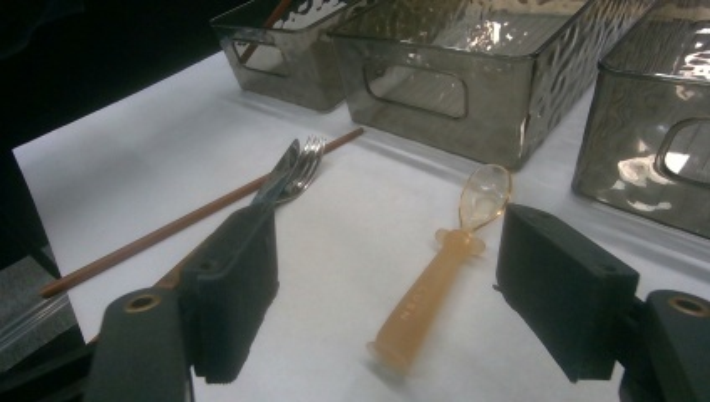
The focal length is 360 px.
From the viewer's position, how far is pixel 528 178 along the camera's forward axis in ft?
0.74

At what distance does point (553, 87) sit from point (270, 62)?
0.24 m

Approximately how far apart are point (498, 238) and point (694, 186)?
3.34 inches

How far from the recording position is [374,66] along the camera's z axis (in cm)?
25.2

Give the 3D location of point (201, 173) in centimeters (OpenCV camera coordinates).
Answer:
(-12.9, -2.5, 30.9)

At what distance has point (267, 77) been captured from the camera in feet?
1.19

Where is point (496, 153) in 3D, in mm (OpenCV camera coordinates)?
(89, -31, 227)

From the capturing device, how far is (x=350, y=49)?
0.26 m

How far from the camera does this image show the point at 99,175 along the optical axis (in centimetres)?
34.4

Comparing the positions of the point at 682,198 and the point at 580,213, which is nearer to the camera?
the point at 682,198

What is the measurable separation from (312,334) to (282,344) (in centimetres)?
1.6

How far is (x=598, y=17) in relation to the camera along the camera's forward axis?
0.750 feet

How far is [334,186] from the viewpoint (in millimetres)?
260

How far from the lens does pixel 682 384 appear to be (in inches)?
1.94

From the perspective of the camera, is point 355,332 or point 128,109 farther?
point 128,109

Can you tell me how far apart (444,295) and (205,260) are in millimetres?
133

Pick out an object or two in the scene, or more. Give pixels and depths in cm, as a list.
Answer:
- spoon handle (417, 305): 16.6 cm

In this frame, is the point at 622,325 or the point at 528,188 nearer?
the point at 622,325
